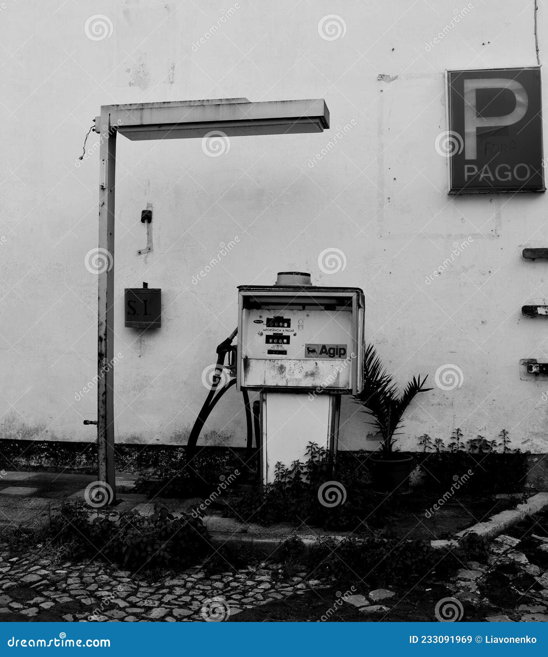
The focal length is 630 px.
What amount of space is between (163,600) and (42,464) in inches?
154

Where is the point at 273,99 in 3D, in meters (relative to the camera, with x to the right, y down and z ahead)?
(-0.01, -2.55, 7.02)

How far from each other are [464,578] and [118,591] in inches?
93.3

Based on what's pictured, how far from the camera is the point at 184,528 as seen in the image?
15.3 feet

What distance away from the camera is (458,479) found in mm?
6543

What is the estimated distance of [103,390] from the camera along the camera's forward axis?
18.4 ft

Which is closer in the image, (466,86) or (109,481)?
(109,481)

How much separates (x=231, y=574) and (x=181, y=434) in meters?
2.84

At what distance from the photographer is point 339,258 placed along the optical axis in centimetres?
695

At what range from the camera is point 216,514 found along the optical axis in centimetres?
546

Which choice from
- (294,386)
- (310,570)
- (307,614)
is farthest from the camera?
(294,386)

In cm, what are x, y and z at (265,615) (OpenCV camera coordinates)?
(-5, 173, 380)

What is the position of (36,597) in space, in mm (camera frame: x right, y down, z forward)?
(-1503, 1704, 4004)

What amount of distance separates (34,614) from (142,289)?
399 centimetres

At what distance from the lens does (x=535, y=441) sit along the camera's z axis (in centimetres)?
666

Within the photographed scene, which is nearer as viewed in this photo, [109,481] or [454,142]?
[109,481]

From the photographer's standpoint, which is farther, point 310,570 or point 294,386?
point 294,386

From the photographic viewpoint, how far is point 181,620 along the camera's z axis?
3.71 m

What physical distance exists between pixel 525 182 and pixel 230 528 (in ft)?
15.0

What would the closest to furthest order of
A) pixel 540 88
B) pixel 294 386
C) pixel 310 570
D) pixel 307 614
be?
1. pixel 307 614
2. pixel 310 570
3. pixel 294 386
4. pixel 540 88

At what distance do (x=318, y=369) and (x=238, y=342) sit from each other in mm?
738

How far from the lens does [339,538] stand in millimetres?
4809

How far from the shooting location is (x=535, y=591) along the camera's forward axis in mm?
4215
